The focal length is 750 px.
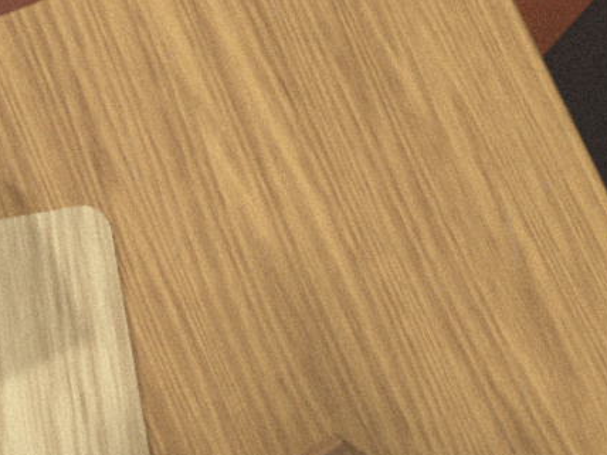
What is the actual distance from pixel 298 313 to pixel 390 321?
0.111ft

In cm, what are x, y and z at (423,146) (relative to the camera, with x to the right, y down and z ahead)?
(4.5, -3.0, 28.2)

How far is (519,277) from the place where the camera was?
27.5cm

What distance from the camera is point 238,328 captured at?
0.267m

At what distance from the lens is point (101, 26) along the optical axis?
28.4 centimetres

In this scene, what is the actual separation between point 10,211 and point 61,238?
21 mm

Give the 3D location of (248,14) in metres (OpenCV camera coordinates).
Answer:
(-0.021, -0.080, 0.288)

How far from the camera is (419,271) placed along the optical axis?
27.3 cm

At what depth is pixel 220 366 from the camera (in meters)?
0.264

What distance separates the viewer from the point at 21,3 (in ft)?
3.796

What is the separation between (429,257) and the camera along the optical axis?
27.5 centimetres

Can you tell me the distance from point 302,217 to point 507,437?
10.9cm

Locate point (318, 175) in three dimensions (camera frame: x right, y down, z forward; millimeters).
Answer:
(6, -19, 278)

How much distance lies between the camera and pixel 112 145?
0.277 m

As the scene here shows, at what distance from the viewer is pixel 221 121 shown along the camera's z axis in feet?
0.919
